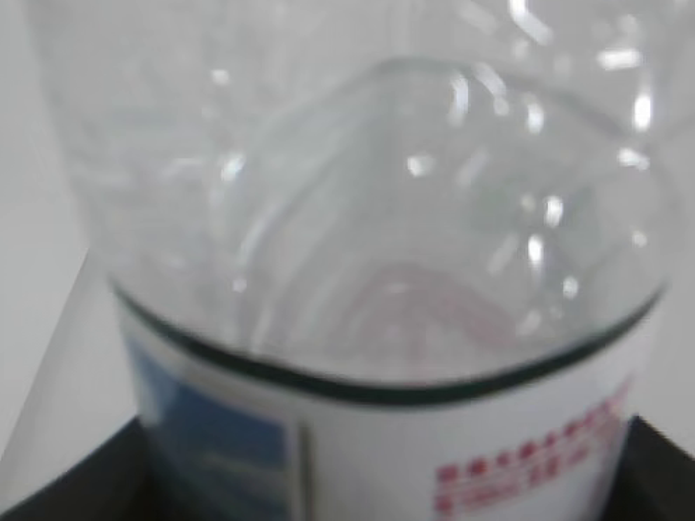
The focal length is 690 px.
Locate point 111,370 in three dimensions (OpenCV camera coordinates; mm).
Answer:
(-156, 73, 470)

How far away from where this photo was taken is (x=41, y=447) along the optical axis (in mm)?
457

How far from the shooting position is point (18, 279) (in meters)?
0.458

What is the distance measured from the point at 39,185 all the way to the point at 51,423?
155 mm

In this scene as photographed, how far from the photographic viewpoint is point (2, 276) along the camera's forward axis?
0.443 metres

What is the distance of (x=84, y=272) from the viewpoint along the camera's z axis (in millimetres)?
504

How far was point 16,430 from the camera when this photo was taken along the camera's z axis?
46.6 centimetres

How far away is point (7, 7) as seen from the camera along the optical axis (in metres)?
0.420

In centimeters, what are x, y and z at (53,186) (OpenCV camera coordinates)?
(-19.9, -5.0, 48.1)

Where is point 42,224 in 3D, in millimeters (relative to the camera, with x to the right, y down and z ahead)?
(-203, -24, 474)

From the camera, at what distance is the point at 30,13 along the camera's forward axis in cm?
43.8

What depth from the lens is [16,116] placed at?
438 mm

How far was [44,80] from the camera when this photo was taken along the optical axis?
0.459 meters
